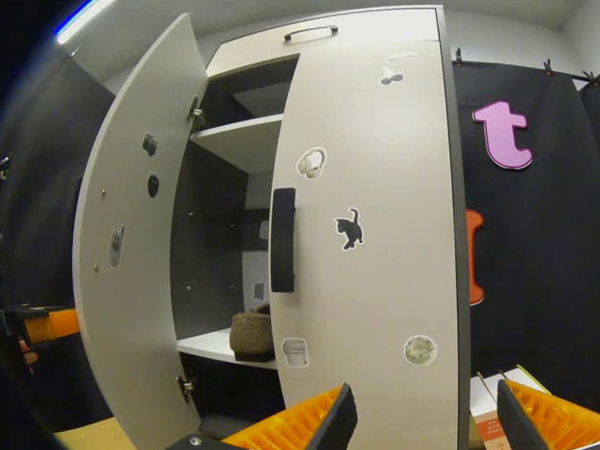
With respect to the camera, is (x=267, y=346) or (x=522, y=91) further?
(x=522, y=91)

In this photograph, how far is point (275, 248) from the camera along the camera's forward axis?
0.39 m

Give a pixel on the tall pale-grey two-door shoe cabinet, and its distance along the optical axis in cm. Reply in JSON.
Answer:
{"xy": [342, 37], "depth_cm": 49.6}

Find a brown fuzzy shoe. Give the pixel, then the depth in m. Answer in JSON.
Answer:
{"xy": [250, 334], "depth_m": 0.441}

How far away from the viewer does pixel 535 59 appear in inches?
50.59

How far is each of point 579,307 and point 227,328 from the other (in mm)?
975

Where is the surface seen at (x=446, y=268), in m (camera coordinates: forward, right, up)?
(0.341, 0.181, -0.062)

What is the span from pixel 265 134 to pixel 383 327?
1.563 feet

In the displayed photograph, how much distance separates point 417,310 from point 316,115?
360 mm

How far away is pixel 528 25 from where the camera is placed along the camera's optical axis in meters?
1.36

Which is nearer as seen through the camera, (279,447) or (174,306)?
(279,447)

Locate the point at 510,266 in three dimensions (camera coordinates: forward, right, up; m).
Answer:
(0.676, 0.569, -0.130)

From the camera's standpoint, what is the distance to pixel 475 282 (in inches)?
27.97

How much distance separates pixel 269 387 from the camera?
2.221ft

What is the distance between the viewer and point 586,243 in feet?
1.90

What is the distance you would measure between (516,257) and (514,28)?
2.12 meters

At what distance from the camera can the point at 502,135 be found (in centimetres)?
76.3

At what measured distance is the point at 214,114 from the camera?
664mm

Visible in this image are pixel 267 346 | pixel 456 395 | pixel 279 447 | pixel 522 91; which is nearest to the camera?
pixel 279 447
